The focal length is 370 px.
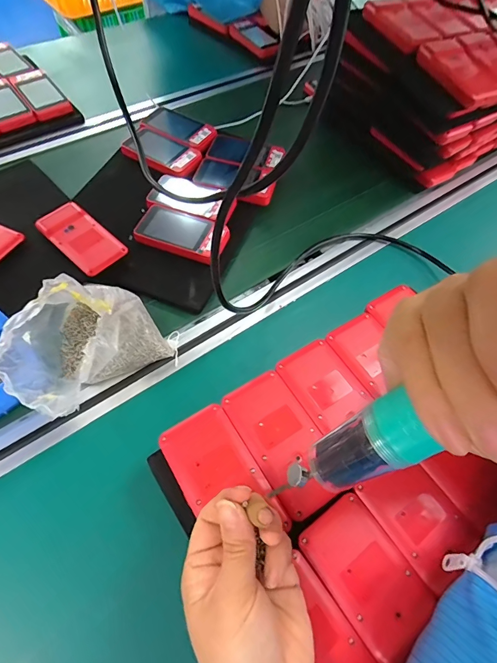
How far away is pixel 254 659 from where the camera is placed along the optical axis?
18.9 cm

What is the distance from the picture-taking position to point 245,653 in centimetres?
18.9

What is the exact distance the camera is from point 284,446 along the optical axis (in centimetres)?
31.7

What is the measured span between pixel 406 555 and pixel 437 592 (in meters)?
0.029

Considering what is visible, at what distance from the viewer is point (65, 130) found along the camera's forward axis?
0.634 m

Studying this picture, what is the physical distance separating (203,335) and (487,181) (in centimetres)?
56.7

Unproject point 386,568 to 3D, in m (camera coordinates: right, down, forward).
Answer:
(0.104, 0.177, 0.275)

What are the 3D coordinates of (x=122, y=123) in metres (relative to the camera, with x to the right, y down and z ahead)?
(-0.216, -0.357, 0.629)

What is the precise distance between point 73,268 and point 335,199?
0.440 meters

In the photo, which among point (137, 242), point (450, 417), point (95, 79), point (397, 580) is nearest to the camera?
point (450, 417)

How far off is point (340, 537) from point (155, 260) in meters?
0.381

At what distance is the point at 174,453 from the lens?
0.309 m

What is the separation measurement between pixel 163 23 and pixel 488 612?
1.189m

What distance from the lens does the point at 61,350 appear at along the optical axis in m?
0.420

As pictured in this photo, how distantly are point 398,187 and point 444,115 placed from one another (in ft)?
0.433

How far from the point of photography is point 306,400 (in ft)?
1.111

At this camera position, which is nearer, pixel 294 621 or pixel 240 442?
pixel 294 621

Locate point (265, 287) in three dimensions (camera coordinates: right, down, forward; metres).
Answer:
(0.023, -0.060, 0.497)

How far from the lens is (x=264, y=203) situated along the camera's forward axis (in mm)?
557

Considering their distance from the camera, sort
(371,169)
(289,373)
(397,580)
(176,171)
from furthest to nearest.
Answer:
(371,169) → (176,171) → (289,373) → (397,580)

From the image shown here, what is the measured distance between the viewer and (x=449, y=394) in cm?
12.2

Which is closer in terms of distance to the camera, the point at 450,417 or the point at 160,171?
the point at 450,417

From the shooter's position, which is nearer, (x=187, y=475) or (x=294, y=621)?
(x=294, y=621)
